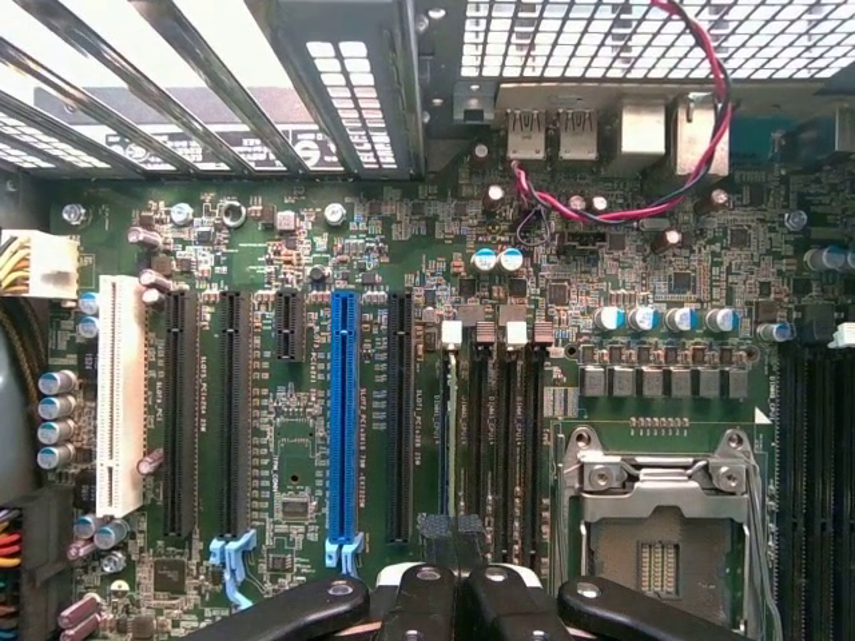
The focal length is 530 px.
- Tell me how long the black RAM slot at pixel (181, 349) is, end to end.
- Somewhere around 0.088 m.
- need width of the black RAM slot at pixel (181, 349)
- Around 0.011 m, I'd say.
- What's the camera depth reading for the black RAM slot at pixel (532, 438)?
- Estimated at 0.194 m.
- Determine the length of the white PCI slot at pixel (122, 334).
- 0.086 m.
